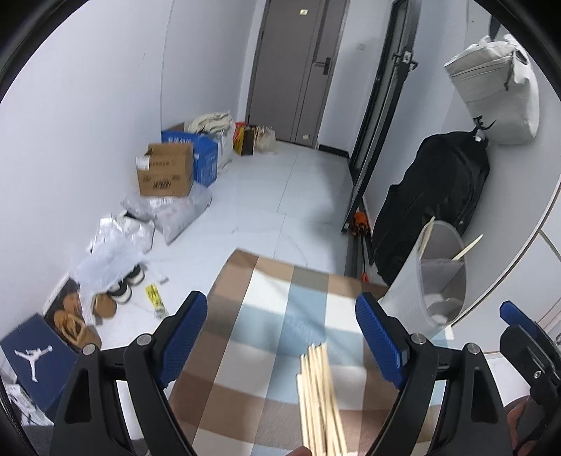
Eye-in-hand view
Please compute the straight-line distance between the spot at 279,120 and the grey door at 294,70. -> 616 mm
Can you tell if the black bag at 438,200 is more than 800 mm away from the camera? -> no
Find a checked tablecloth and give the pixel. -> 266,315
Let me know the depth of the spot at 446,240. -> 237 mm
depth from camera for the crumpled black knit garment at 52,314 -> This image doesn't seem to have a crumpled black knit garment in it.
